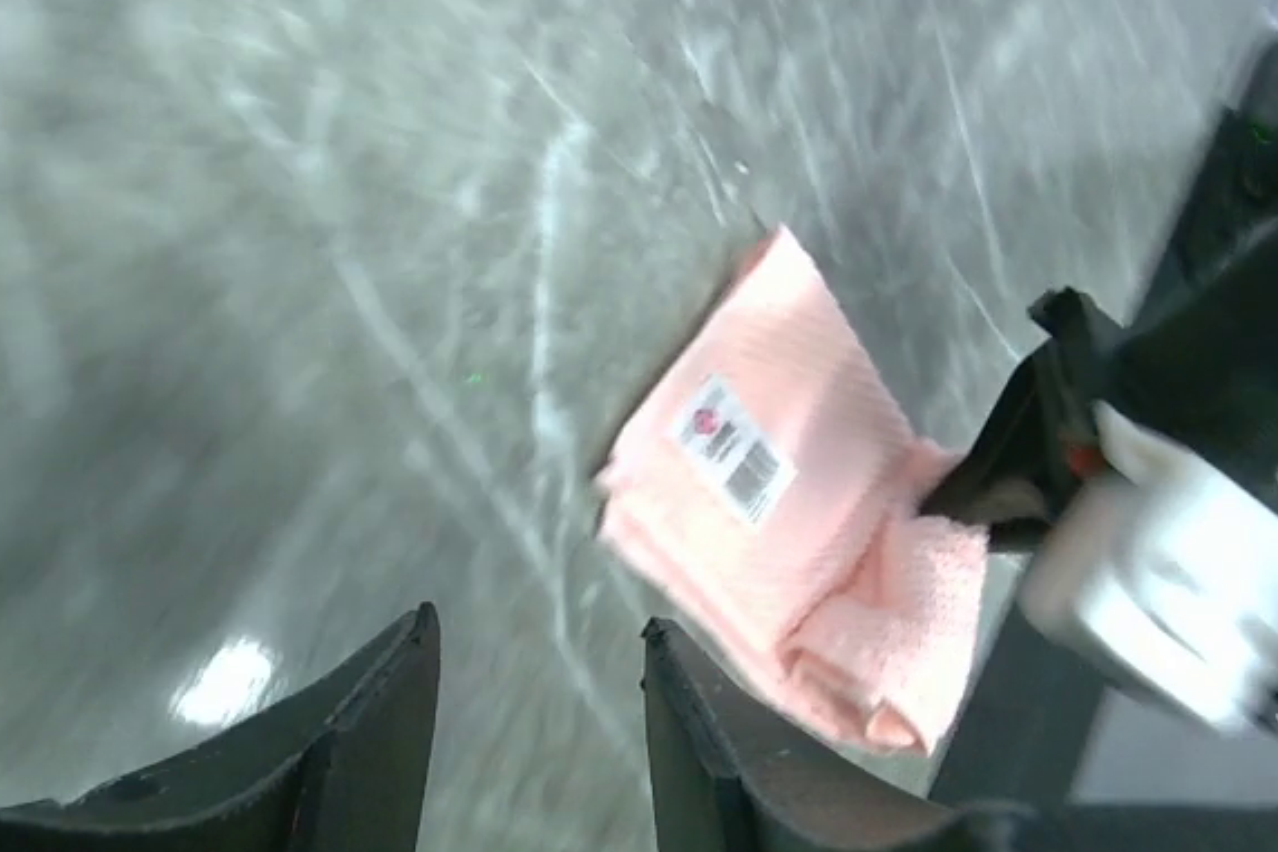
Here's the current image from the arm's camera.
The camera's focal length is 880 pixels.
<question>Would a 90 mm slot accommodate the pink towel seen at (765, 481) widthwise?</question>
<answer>no</answer>
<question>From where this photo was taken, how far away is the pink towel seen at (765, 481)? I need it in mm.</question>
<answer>321 mm</answer>
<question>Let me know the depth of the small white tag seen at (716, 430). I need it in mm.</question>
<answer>305 mm</answer>
